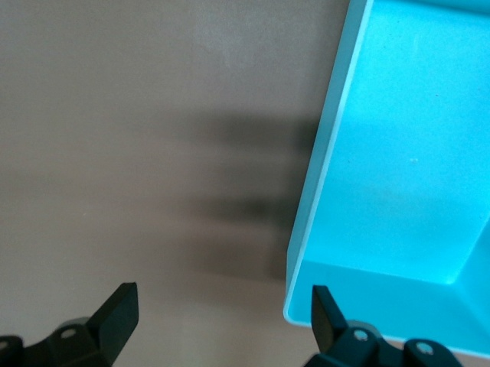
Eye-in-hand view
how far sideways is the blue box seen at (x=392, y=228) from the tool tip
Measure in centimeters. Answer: Right 18.8 cm.
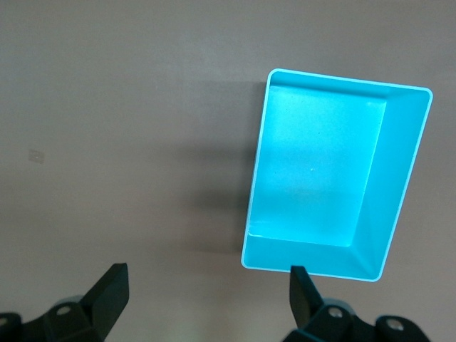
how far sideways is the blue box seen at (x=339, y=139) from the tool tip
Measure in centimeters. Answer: Right 21.7 cm.
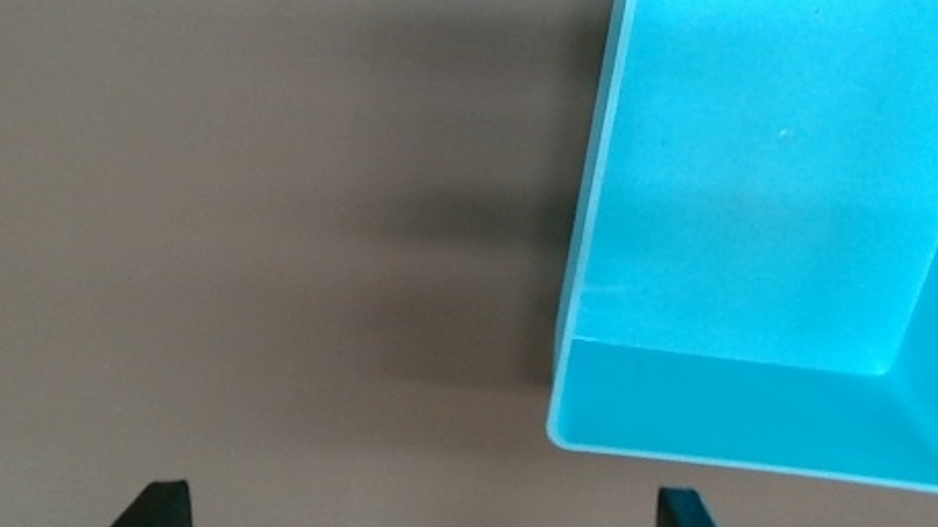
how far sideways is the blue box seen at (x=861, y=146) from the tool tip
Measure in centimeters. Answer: Right 23.2 cm.
